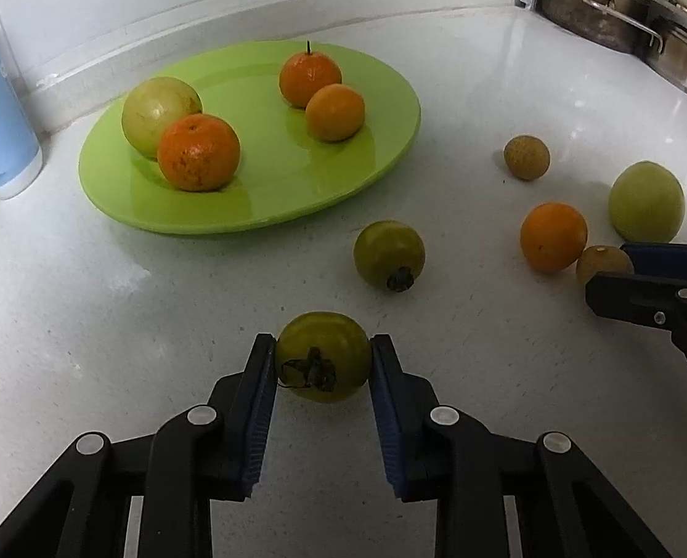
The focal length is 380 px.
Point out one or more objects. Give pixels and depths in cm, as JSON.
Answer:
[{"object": "green persimmon", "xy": [323, 356], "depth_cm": 10.5}, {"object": "counter", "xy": [80, 353], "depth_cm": 13.6}]

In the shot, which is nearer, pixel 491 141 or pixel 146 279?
pixel 146 279

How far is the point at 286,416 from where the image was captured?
12.8 centimetres

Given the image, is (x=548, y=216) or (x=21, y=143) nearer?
(x=548, y=216)

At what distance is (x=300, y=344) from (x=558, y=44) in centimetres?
52.1

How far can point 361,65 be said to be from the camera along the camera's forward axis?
0.815 ft

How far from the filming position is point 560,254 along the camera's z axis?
0.147m

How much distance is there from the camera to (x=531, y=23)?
0.423 m

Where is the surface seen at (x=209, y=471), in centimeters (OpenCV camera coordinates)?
(-2.6, 3.9, 6.5)

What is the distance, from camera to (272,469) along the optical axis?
11.6 centimetres

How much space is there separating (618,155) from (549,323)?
18.4 centimetres

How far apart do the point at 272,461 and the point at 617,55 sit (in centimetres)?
67.3

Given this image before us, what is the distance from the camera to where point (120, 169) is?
0.186m

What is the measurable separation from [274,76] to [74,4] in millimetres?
195

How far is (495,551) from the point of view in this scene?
4.5cm

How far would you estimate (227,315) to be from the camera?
0.495 feet

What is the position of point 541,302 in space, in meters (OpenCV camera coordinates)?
(0.090, 0.012, 0.154)

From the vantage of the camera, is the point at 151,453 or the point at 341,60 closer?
the point at 151,453
